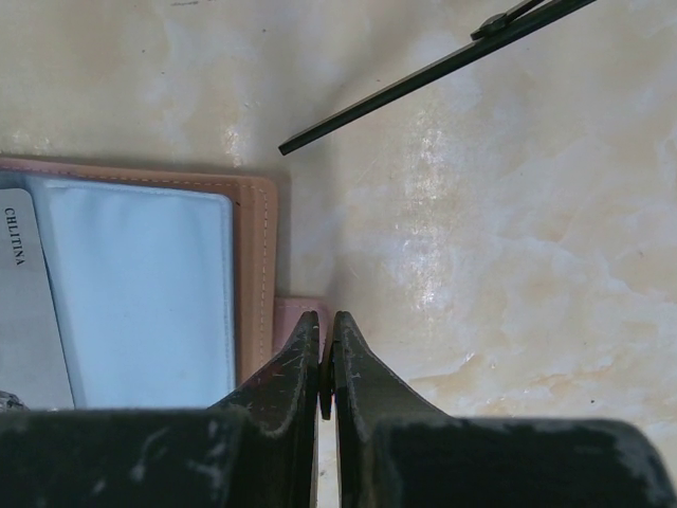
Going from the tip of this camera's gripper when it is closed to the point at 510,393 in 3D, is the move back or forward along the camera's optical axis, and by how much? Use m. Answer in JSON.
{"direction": "forward", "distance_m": 0.028}

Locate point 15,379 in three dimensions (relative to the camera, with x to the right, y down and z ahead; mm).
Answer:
(-108, 42, 151)

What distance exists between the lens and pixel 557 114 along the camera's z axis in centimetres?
14.0

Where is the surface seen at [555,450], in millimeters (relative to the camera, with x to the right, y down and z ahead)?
(15, 14, 32)

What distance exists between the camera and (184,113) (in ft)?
0.443

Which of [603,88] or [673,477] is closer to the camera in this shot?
[603,88]

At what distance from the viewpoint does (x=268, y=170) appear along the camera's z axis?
142 mm

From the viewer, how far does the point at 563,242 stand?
155 mm

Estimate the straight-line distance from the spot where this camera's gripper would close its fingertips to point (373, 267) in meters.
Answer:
0.023

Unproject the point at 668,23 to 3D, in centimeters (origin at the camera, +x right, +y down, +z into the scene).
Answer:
(9.6, -6.7, 13.2)

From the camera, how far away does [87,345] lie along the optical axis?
0.152 m

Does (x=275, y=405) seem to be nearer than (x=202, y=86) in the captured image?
Yes

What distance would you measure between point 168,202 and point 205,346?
0.163 feet

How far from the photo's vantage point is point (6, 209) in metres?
0.135

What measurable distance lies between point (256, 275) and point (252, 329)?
2.0 cm

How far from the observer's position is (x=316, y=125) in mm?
135

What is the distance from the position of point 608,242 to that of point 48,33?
185 mm

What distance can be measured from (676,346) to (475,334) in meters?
0.080

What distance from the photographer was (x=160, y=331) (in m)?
0.151

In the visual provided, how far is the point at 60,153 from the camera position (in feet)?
0.451

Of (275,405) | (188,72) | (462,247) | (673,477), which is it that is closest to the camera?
(275,405)

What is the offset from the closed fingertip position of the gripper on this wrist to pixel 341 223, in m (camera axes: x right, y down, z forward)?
(0.004, -0.031, 0.000)

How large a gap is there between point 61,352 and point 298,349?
9.6 centimetres

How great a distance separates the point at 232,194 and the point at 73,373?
3.29 inches

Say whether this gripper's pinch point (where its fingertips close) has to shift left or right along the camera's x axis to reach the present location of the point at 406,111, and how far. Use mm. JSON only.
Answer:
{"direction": "right", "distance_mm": 23}

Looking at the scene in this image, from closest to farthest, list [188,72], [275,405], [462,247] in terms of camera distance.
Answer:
[275,405] → [188,72] → [462,247]

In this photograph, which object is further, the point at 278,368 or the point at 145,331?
the point at 145,331
